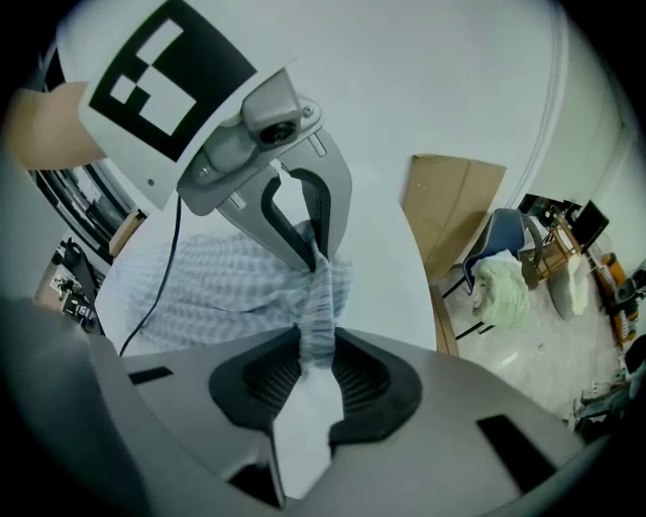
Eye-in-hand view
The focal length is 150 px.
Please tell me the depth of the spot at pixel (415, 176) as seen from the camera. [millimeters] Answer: 526 mm
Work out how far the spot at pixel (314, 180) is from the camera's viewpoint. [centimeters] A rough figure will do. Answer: 10 cm
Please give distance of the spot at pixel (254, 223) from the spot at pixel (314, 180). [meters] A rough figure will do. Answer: 0.05 m
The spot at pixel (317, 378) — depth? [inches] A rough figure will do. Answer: 4 in
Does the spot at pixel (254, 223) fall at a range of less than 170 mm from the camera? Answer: Yes
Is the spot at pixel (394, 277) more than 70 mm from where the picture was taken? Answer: Yes
